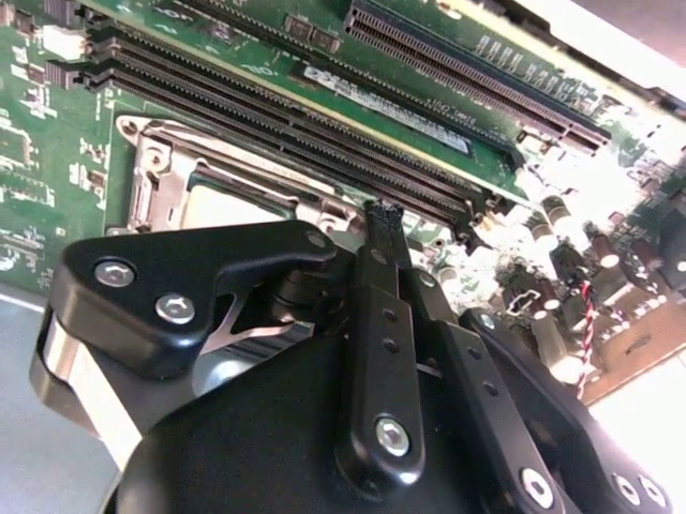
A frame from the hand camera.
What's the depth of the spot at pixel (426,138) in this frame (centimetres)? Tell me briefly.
12.2 cm, roughly.

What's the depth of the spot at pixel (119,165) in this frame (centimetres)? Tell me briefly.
16.4 cm, roughly.

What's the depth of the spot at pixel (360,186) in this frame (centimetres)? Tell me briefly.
15.6 cm, roughly.

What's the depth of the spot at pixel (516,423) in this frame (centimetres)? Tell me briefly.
7.6 cm, roughly.

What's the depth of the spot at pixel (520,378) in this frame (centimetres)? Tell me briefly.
10.3 cm, roughly.

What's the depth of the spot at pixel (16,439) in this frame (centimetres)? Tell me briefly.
17.5 cm, roughly.

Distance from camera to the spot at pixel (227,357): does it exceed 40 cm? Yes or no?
no

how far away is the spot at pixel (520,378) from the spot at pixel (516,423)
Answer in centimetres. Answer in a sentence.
I get 2.9 cm.

